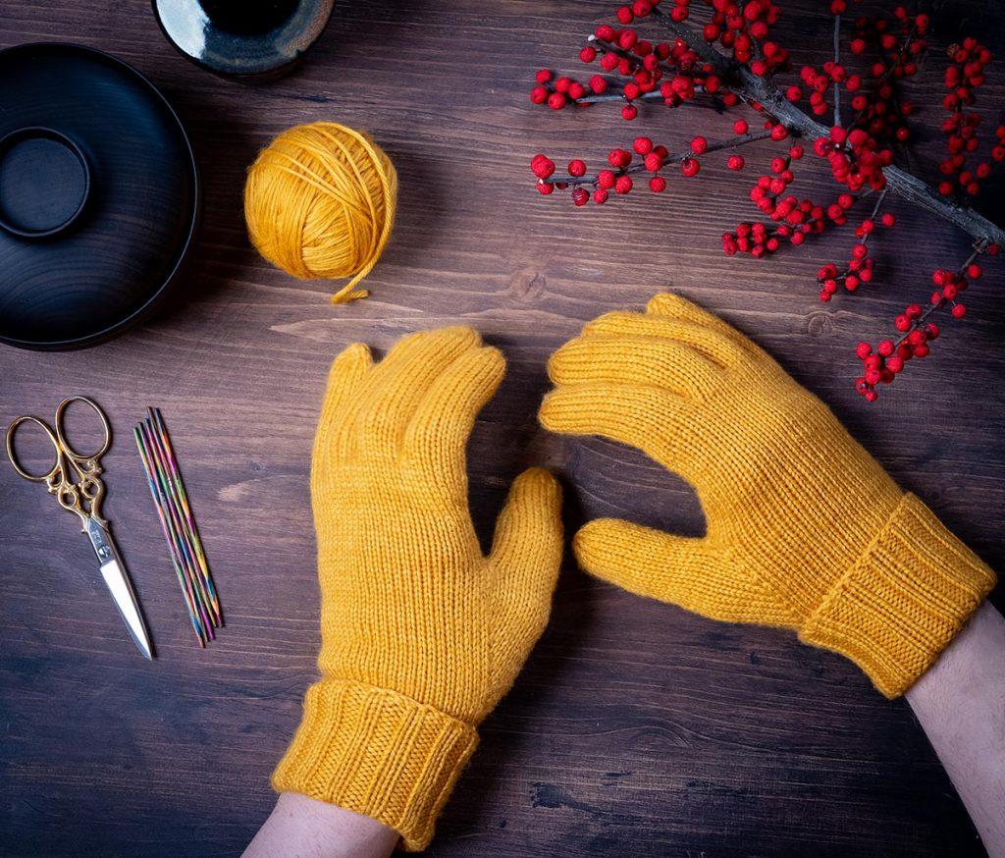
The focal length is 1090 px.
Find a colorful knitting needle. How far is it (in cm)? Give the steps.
Location: (167, 537)
Edges: (134, 428), (203, 645)
Size in pixels = √((203 − 134)² + (645 − 428)²) = 228 px
True size ≈ 12.4 cm
Distance from the camera = focal length × true size ÷ size in pixels = 1090 × 12.4 ÷ 228 = 59.3 cm
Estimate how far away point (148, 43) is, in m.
0.582
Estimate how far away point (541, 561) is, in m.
0.557
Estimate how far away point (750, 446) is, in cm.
53.1
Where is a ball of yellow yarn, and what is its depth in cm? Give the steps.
Location: (321, 203)
Edges: (306, 125), (341, 301)
Size in pixels = √((341 − 306)² + (301 − 125)²) = 179 px
True size ≈ 8.9 cm
Distance from the camera = focal length × true size ÷ size in pixels = 1090 × 8.9 ÷ 179 = 54.2 cm
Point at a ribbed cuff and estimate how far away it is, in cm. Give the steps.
Location: (902, 599)
Edges: (853, 661), (952, 534)
Size in pixels = √((952 − 853)² + (661 − 534)²) = 161 px
True size ≈ 7.8 cm
Distance from the camera = focal length × true size ÷ size in pixels = 1090 × 7.8 ÷ 161 = 52.8 cm
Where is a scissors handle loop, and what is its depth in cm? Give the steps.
Location: (64, 436)
Edges: (69, 396), (95, 464)
Size in pixels = √((95 − 69)² + (464 − 396)²) = 73 px
True size ≈ 4.0 cm
Distance from the camera = focal length × true size ÷ size in pixels = 1090 × 4.0 ÷ 73 = 59.7 cm
